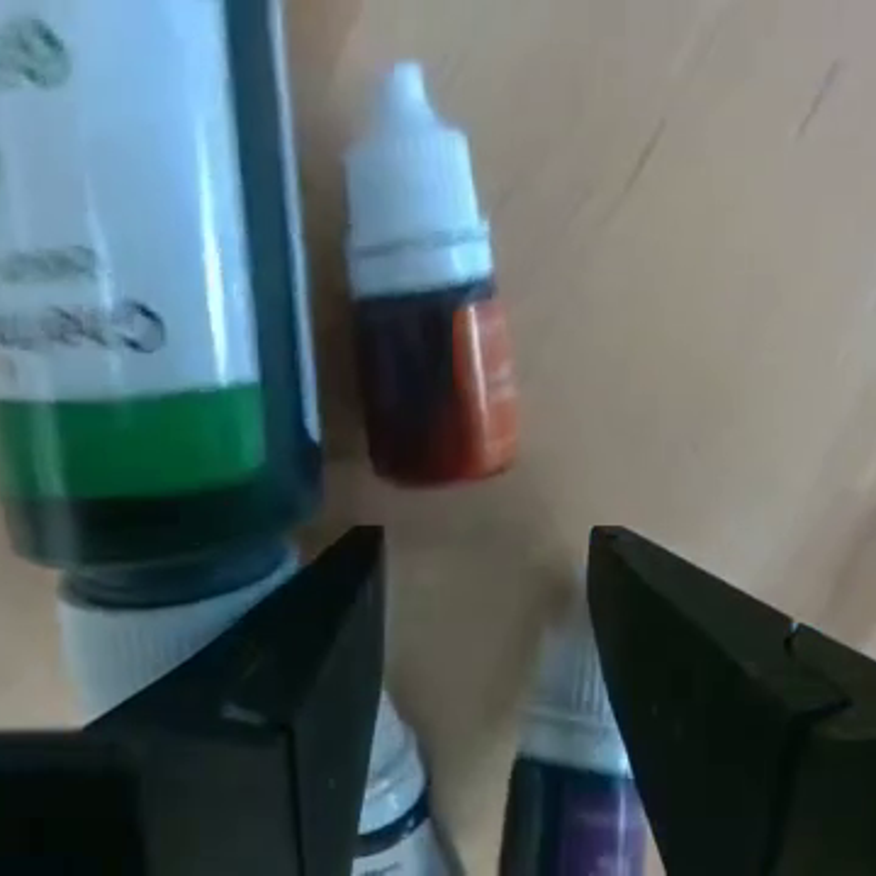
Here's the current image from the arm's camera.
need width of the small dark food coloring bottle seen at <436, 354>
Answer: 1.6 cm
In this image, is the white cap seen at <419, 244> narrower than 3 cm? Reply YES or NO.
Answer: YES
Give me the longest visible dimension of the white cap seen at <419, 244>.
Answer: 2.6 cm
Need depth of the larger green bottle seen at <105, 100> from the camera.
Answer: 6.6 cm
